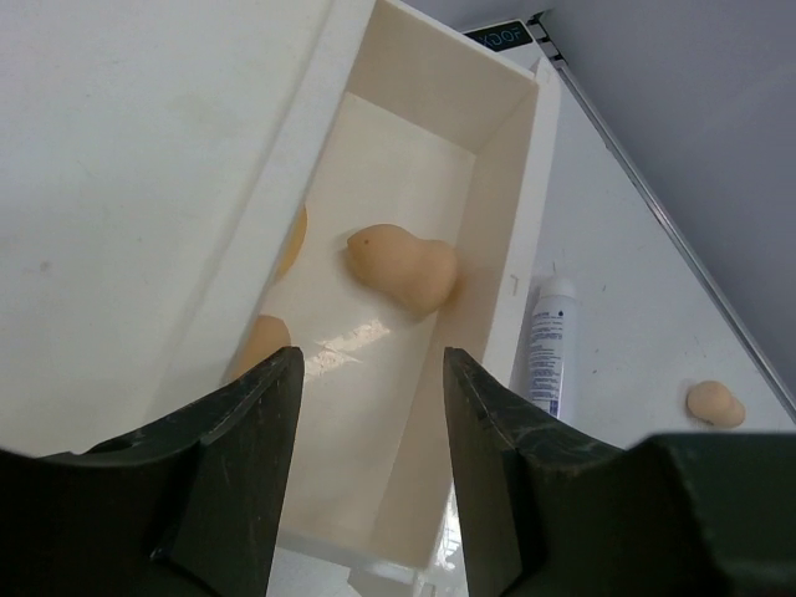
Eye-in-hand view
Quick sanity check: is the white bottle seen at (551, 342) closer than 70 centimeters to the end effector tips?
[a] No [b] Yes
b
